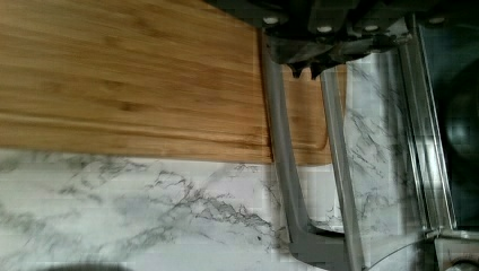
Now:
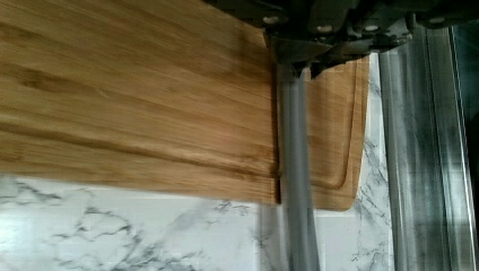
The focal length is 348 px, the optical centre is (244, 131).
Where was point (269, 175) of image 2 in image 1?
[265, 145]
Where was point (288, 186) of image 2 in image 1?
[277, 150]
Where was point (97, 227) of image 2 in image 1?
[167, 181]
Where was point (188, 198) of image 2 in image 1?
[216, 163]
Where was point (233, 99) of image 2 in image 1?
[236, 100]
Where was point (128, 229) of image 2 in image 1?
[184, 181]
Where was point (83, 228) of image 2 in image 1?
[159, 182]
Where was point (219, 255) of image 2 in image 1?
[240, 196]
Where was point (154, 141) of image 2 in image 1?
[190, 131]
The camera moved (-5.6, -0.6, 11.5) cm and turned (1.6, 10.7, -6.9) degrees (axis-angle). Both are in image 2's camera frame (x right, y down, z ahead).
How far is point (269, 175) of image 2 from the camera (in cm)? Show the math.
Same point in image 1: (265, 145)
Lens distortion: small
With the camera's turn undone = (265, 145) rotated by (-1.6, -10.7, 6.9) degrees = (197, 153)
Shift in x = 197 - 269 = -72 px
Pixels from centre = 197 - 244 = -47 px
Depth = (focal length * move right - pixels from centre * move ahead) / shift = (348 * (-5.6) - (-47) * 11.5) / (-72) = (-1948.8 - (-540.5)) / (-72) = -1408.3 / (-72) = 19.6 cm
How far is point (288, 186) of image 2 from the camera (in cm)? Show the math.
Same point in image 1: (277, 150)
Lens distortion: small
With the camera's turn undone = (277, 150) rotated by (-1.6, -10.7, 6.9) degrees = (209, 160)
Shift in x = 209 - 288 = -79 px
Pixels from centre = 209 - 244 = -35 px
Depth = (focal length * move right - pixels from centre * move ahead) / shift = (348 * (-5.6) - (-35) * 11.5) / (-79) = (-1948.8 - (-402.5)) / (-79) = -1546.3 / (-79) = 19.6 cm
